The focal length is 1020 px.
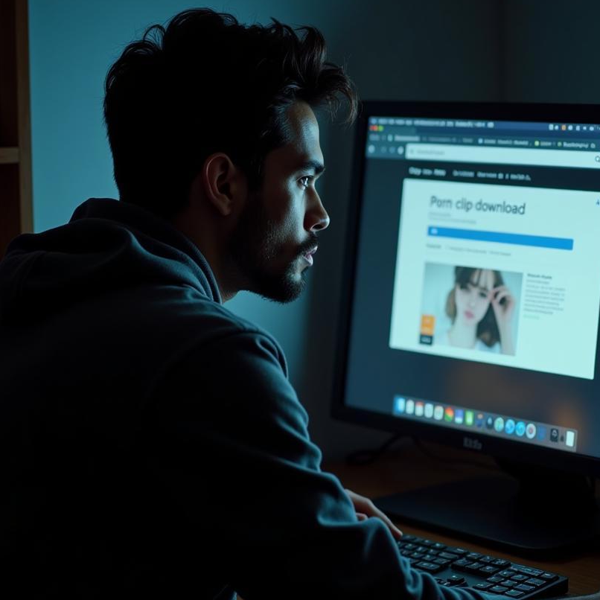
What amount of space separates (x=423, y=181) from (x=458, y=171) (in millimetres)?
59

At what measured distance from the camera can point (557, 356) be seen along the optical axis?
137 cm

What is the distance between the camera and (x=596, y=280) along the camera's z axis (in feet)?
4.38

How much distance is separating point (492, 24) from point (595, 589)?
3.57 ft

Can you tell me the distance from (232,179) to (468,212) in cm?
44

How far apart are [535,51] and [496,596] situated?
1.14 m

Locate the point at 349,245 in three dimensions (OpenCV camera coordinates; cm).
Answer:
(8, -9, 159)

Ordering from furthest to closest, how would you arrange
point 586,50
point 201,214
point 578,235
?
point 586,50, point 578,235, point 201,214

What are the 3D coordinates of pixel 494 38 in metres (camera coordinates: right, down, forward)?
(0.36, -0.48, 1.88)

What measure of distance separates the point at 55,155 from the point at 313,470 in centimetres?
76

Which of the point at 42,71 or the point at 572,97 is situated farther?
the point at 572,97

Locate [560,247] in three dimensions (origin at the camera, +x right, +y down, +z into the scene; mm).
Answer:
(350, -71, 1367)

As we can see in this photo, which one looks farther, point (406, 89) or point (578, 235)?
point (406, 89)

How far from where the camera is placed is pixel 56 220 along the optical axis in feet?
4.74

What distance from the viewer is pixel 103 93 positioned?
1469 millimetres

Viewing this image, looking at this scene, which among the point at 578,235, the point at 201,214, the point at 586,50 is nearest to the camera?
the point at 201,214

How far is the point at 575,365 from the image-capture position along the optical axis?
4.45ft

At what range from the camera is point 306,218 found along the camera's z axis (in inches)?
49.2

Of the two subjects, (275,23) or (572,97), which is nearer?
(275,23)

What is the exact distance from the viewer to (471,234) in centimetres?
145

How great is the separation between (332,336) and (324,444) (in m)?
0.19

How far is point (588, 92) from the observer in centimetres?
174

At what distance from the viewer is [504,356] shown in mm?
1422
